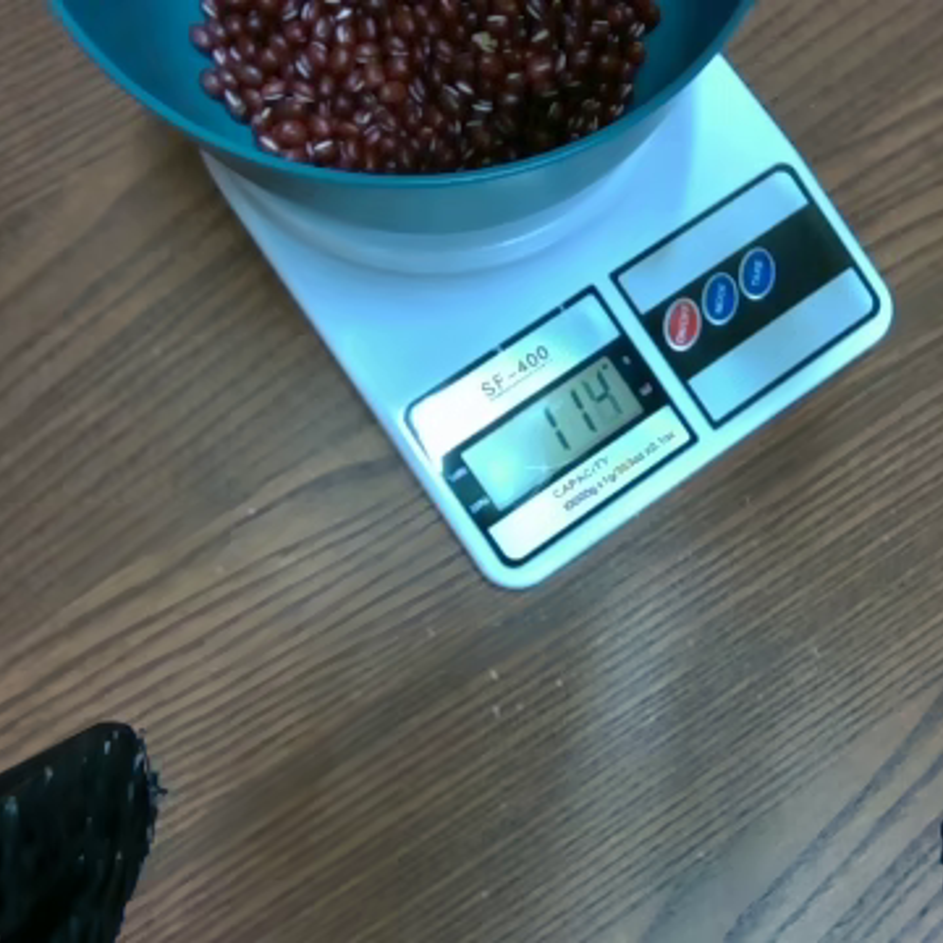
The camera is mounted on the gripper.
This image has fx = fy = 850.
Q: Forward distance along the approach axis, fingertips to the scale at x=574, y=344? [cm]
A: 16.9 centimeters
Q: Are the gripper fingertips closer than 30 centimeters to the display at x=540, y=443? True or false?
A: true
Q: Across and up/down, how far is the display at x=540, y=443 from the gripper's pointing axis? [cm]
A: 0.8 centimeters left, then 2.8 centimeters down
